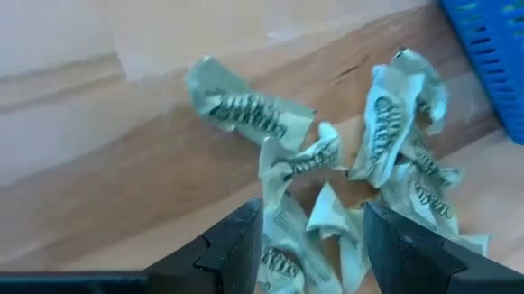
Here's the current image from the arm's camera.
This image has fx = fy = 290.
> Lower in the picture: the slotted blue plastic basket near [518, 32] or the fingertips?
The fingertips
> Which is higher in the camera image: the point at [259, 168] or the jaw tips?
The point at [259, 168]
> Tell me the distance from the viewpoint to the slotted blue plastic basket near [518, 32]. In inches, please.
Roughly 5.4in
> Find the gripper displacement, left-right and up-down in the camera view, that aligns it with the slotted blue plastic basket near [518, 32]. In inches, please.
Right: 3.8in and up: 2.7in
